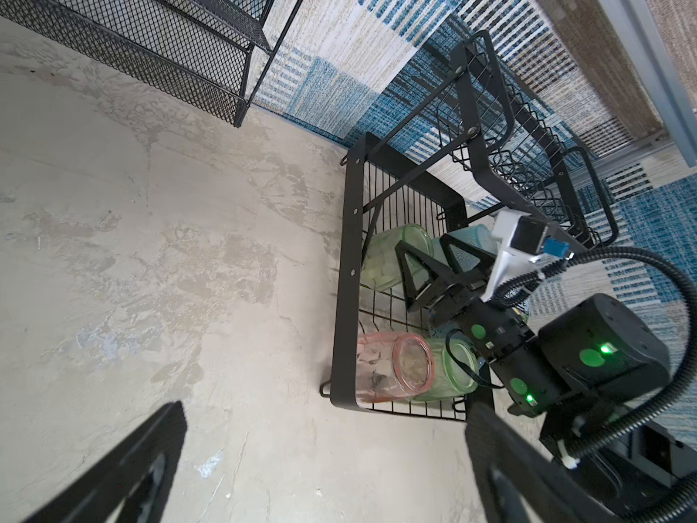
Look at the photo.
The green tumbler near (448, 371) vs. the peach-pink cup near (389, 371) — which is nearer the gripper?
[A] the green tumbler
[B] the peach-pink cup
B
